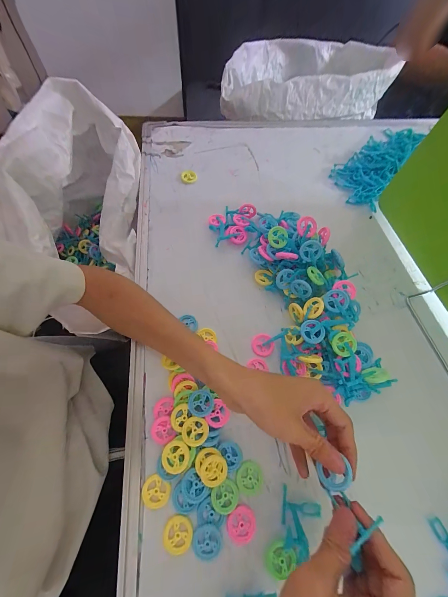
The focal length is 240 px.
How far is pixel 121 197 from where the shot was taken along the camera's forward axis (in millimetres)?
415

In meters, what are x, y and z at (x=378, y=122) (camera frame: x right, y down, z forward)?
(0.369, -0.420, 0.570)

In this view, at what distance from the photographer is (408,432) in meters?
0.37

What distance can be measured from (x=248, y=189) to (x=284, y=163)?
117 millimetres

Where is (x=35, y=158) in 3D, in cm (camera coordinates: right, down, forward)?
(-29.2, -21.7, 36.9)

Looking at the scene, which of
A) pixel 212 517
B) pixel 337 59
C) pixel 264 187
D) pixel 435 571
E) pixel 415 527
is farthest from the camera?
pixel 337 59

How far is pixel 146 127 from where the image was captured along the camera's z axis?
523 millimetres

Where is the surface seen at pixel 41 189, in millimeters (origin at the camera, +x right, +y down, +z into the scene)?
(-282, -168, 368)

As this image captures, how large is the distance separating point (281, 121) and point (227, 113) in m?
0.14

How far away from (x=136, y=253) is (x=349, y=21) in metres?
1.10

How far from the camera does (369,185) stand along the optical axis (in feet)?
1.50

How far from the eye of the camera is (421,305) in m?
0.37

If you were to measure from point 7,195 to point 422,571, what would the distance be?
724 millimetres

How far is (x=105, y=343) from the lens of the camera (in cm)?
51.7

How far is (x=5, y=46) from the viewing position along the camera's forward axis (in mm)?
867

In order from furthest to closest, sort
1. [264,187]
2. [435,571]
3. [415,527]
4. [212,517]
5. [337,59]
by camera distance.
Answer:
[337,59] → [264,187] → [415,527] → [435,571] → [212,517]

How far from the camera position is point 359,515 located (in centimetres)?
18.5

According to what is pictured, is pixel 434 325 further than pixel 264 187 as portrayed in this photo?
No

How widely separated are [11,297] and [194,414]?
222mm

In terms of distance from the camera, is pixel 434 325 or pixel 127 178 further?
pixel 127 178

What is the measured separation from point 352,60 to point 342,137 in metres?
0.28

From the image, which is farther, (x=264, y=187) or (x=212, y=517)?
(x=264, y=187)

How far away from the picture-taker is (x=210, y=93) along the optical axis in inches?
43.94
